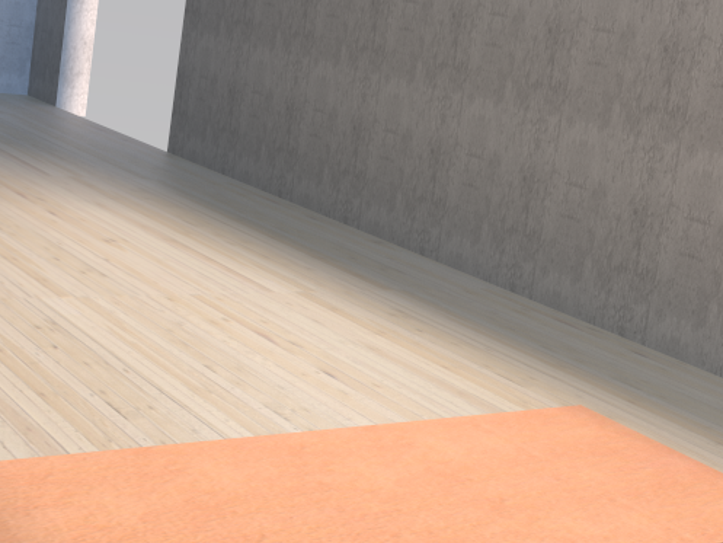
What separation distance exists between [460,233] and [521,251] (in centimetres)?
32

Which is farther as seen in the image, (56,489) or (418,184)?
(418,184)

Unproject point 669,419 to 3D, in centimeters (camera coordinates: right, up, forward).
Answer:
(76, -37, 324)

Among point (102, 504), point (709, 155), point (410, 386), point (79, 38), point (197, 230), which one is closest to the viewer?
point (102, 504)

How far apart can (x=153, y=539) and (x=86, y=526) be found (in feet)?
0.37

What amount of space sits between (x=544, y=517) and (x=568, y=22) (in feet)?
7.02

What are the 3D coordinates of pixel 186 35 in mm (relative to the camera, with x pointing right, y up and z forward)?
(-853, 1151, 6229)

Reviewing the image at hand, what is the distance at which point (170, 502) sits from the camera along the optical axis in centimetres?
229

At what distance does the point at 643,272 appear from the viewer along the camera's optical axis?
3.94 meters

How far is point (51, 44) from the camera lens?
7558 millimetres

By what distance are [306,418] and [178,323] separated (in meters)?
0.70

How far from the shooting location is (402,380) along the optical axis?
3.22m

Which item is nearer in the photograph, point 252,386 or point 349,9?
point 252,386

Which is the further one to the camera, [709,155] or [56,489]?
[709,155]

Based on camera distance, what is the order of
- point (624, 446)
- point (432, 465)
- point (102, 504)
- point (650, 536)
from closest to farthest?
point (102, 504)
point (650, 536)
point (432, 465)
point (624, 446)

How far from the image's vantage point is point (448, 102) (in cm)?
466

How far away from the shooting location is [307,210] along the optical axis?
537 centimetres

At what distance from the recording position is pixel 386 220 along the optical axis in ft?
16.3

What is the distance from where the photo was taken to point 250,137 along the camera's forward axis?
227 inches

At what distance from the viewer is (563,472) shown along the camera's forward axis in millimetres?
2748

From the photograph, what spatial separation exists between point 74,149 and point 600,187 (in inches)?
114

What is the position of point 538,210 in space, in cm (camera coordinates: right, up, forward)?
(59, 20, 430)

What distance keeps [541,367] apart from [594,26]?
1200 millimetres
